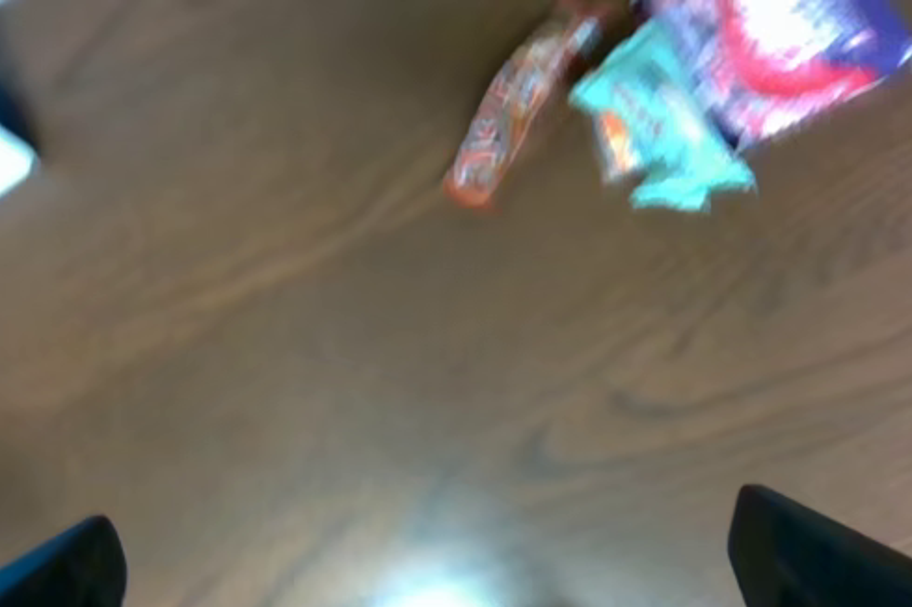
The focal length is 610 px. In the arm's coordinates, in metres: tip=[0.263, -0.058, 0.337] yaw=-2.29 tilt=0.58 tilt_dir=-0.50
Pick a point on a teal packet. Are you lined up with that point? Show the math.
Teal packet: at (639, 86)
Spot straight below the gripper: (476, 445)
Gap right in the picture ≈ 0.107 m
Gap up in the picture ≈ 0.228 m
Picture right, in the arm's axes = (cos(yaw), sin(yaw)) = (cos(-2.29), sin(-2.29)) = (-0.659, -0.752)
Picture up, in the arm's axes = (-sin(yaw), cos(yaw)) = (0.752, -0.659)
Move = gap right × picture right + gap up × picture up = 0.107 × (-0.659, -0.752) + 0.228 × (0.752, -0.659) = (0.101, -0.231) m
Target = tip + move = (0.263, -0.058) + (0.101, -0.231) = (0.364, -0.289) m
Length of the move = √(0.101² + (-0.231)²) = 0.252 m
Lined up (within 0.02 m)? 0.252 ≥ 0.02, so no
